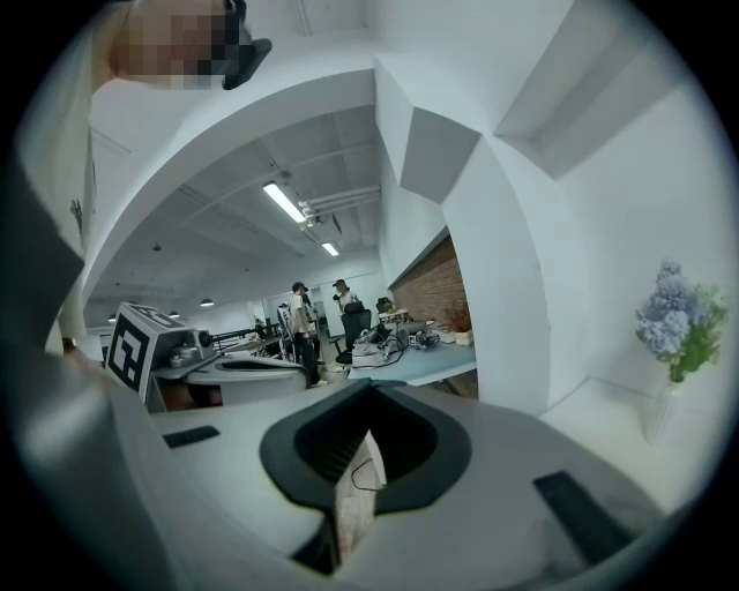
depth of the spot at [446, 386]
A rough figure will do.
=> about 1.71 m
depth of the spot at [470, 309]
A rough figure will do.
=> about 0.65 m
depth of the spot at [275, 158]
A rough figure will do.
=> about 1.63 m
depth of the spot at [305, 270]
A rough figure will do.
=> about 4.01 m
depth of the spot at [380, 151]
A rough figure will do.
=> about 1.65 m
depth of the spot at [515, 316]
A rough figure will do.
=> about 0.39 m
